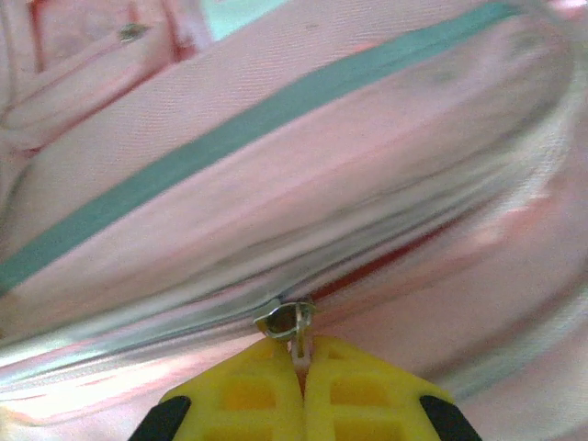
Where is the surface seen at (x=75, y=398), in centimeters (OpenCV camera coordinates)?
(-6.5, 5.1, 10.6)

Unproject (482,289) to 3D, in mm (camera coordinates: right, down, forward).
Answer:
(48, 17, 91)

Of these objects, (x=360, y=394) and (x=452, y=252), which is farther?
(x=452, y=252)

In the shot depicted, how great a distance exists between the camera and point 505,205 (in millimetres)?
91

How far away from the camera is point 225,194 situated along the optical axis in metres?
0.101

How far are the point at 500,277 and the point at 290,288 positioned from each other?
54 mm

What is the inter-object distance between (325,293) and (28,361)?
0.086 m

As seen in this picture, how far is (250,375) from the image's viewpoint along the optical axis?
72 millimetres

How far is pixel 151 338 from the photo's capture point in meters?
0.100

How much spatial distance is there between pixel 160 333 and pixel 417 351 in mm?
69

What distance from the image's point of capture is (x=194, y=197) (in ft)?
0.341

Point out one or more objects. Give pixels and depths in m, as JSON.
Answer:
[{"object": "pink backpack", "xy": [276, 184], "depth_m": 0.096}]

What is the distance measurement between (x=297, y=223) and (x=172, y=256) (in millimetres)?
37

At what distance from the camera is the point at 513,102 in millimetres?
88

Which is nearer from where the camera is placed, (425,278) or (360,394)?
(360,394)

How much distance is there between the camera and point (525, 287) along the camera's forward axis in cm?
9.1

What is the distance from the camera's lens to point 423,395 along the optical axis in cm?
6.2
